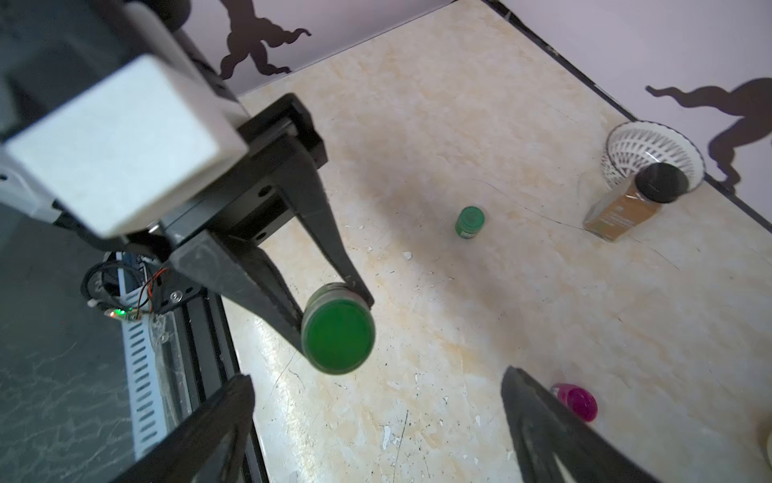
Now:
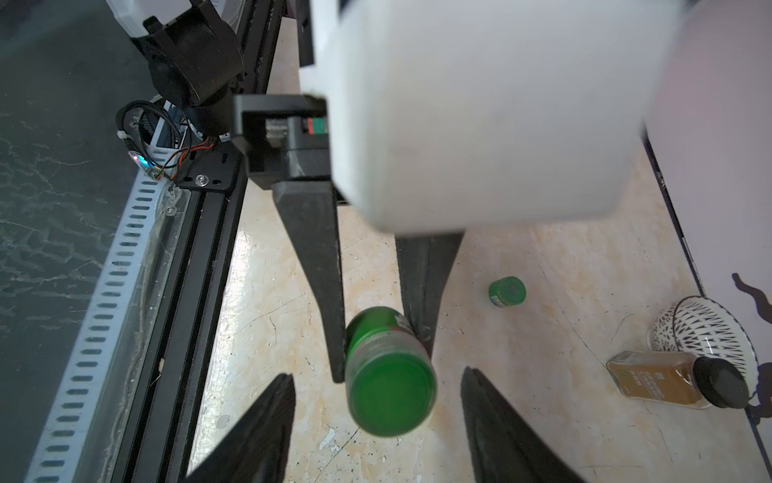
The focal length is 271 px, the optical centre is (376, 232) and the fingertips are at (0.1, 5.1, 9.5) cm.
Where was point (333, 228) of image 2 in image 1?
[230, 258]
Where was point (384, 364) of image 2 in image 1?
[318, 318]
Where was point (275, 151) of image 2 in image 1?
[167, 240]
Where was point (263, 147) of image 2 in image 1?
[158, 240]
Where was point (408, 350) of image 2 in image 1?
[331, 298]
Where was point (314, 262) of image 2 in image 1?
[233, 289]
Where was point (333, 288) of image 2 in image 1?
[258, 296]
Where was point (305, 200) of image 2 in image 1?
[195, 253]
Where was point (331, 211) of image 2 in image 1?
[218, 248]
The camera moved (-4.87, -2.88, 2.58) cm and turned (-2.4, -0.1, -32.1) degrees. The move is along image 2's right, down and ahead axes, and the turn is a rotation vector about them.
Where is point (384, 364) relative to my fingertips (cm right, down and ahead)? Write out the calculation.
In image 1: (318, 318)
Lens distortion: small
Without the rotation = (318, 318) rotated by (2.4, 0.1, 32.1) degrees = (286, 263)
Parallax in y = 263 - 364 = -101 px
Pixels from centre = 263 - 232 = 31 px
Depth = (focal length × move down - pixels from centre × move ahead) / parallax = (271 × (-2.88) - 31 × 2.58) / (-101) = (-780.48 - 79.98) / (-101) = -860.46 / (-101) = 8.5 cm
Right of the camera ≈ 0.3 cm
Down from the camera ≈ 3.8 cm
From the fingertips = (right, down, depth) - fingertips = (0.3, 3.8, 8.5) - (0.1, 5.1, 9.5) = (0.2, -1.3, -1.0) cm
Between the fingers? maybe
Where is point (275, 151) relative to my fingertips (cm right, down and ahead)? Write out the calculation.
In image 1: (167, 240)
Lens distortion: small
Without the rotation = (167, 240) rotated by (2.4, 0.1, 32.1) degrees = (197, 116)
Parallax in x = 197 - 275 = -78 px
Pixels from centre = 197 - 376 = -179 px
Depth = (focal length × move right - pixels from centre × move ahead) / parallax = (271 × (-4.87) - (-179) × 2.58) / (-78) = (-1319.77 - (-461.82)) / (-78) = -857.95 / (-78) = 11.0 cm
Right of the camera ≈ -4.1 cm
Down from the camera ≈ -3.1 cm
From the fingertips = (right, down, depth) - fingertips = (-4.1, -3.1, 11.0) - (0.1, 5.1, 9.5) = (-4.2, -8.2, 1.5) cm
Between the fingers? no
